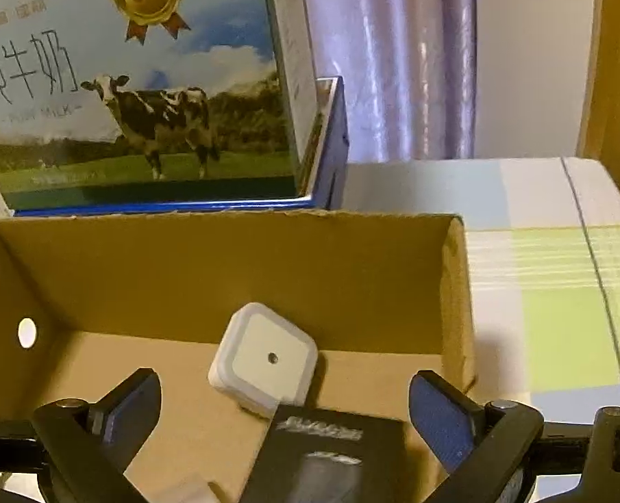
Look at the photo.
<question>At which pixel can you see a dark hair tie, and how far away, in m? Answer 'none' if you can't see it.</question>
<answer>none</answer>
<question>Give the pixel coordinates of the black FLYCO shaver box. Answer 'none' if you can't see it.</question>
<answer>[321, 467]</answer>
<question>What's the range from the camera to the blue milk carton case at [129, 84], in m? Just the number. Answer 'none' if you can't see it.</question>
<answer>0.308</answer>
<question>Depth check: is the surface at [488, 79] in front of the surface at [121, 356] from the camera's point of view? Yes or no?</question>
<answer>no</answer>
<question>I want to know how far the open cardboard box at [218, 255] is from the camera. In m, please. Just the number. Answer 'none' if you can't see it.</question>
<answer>0.312</answer>
